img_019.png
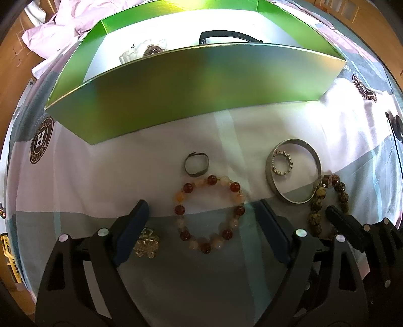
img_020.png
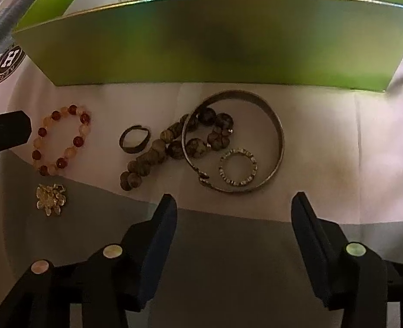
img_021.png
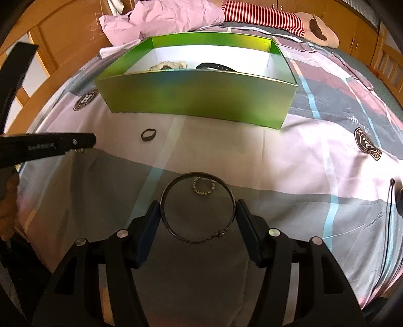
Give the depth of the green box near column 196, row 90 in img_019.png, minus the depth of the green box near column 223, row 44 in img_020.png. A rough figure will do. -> -3 centimetres
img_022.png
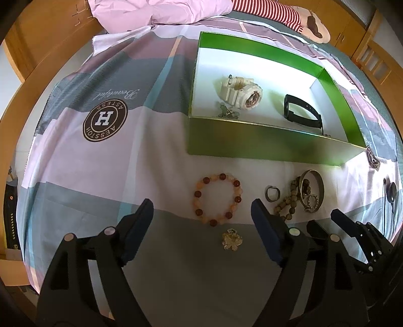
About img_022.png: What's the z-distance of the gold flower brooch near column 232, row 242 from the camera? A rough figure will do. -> around 14 centimetres
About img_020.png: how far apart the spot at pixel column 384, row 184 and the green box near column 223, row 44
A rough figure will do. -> around 12 centimetres
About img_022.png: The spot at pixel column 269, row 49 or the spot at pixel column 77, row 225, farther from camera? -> the spot at pixel column 269, row 49
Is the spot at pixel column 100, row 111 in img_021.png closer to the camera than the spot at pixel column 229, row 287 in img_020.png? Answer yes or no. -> no
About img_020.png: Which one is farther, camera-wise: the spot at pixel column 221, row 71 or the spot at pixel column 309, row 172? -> the spot at pixel column 221, row 71
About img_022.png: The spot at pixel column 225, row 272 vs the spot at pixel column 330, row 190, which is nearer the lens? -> the spot at pixel column 225, row 272
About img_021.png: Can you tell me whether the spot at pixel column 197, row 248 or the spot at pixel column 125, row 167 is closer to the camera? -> the spot at pixel column 197, row 248
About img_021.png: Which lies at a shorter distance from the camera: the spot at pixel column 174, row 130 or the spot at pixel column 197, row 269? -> the spot at pixel column 197, row 269
